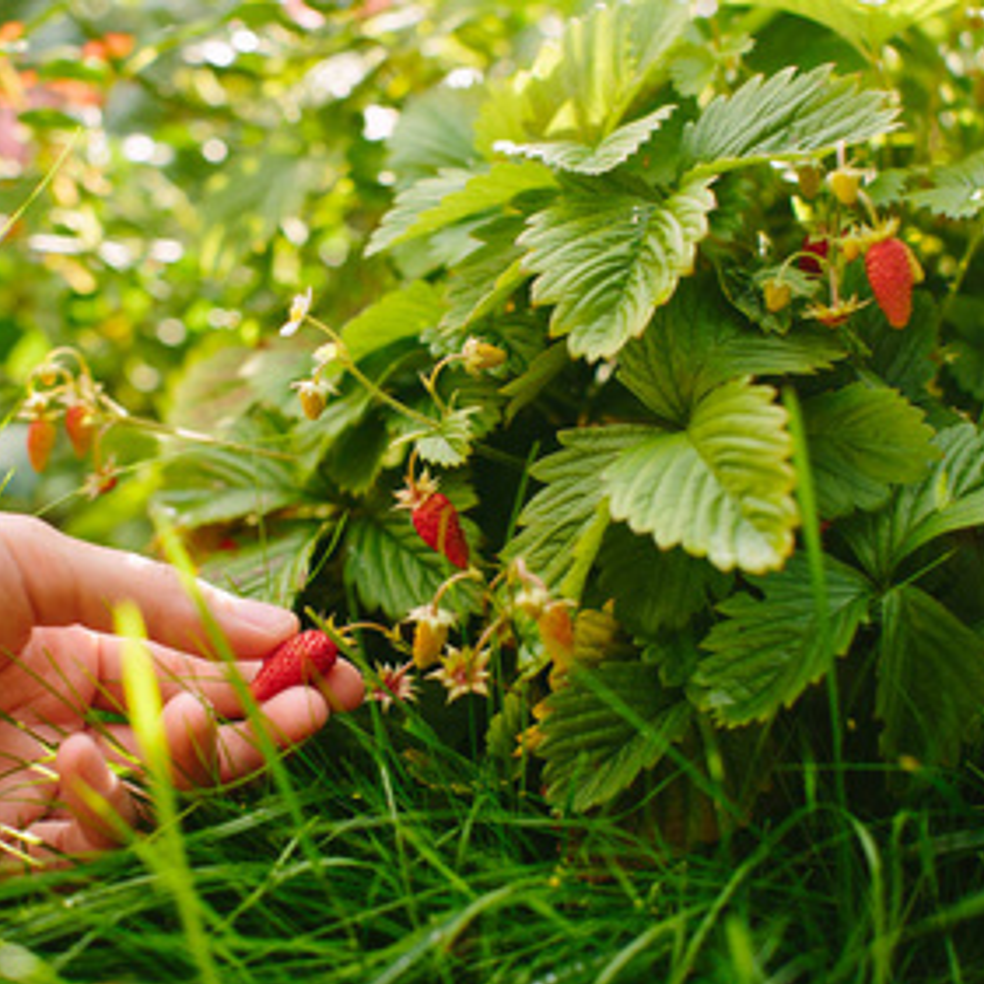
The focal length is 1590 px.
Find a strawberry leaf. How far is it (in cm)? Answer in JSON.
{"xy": [709, 355], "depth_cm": 36.0}
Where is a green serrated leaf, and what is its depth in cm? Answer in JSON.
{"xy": [954, 495], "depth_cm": 36.1}
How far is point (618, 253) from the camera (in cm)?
36.2
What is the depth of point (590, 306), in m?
0.354
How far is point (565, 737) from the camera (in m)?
0.362
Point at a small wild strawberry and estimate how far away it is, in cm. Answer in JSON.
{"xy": [435, 520], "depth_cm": 37.4}
